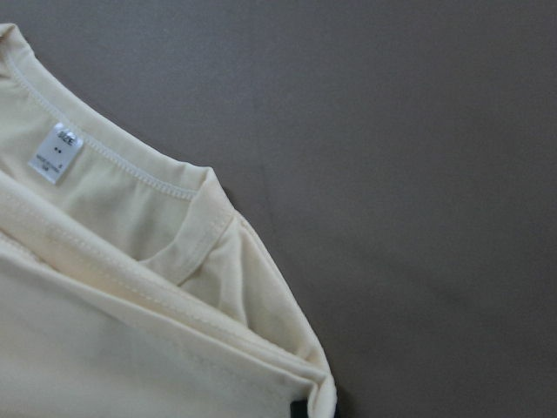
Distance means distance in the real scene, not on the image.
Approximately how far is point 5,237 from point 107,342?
74 mm

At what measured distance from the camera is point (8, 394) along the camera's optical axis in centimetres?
17.5

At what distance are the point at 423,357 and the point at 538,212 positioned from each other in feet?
0.234

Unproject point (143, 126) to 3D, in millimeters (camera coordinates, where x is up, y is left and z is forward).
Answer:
(40, 67, 198)

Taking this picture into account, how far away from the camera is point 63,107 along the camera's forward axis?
20.7 centimetres

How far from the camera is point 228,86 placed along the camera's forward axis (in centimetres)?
19.3

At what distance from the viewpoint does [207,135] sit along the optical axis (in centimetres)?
19.0

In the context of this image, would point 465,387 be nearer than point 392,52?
Yes

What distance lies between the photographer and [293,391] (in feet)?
0.498

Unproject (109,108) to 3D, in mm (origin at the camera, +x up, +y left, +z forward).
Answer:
(50, 86, 204)

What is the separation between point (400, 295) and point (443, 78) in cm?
9.4

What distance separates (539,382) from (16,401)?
0.211 meters

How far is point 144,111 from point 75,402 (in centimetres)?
13.5

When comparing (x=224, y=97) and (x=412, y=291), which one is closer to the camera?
(x=412, y=291)

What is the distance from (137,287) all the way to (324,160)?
9.6cm

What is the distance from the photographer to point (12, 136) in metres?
0.210

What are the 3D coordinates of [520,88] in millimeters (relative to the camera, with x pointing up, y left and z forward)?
(49, -100, 166)

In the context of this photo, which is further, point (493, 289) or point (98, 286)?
point (98, 286)

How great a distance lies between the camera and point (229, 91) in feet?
0.631

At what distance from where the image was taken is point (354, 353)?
0.159 m

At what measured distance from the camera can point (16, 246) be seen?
0.617 ft
